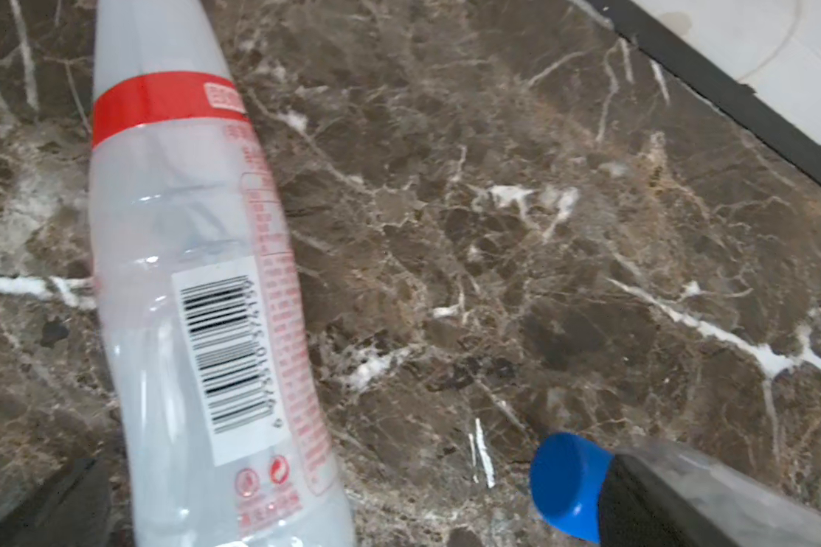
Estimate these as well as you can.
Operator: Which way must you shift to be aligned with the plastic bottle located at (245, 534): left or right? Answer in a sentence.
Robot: It's left for the plastic bottle located at (245, 534).
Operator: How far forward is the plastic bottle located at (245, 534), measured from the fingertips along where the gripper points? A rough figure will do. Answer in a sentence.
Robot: That'd be 13 millimetres.
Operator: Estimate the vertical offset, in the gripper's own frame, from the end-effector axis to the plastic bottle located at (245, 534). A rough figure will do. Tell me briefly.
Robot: Just 34 millimetres down.
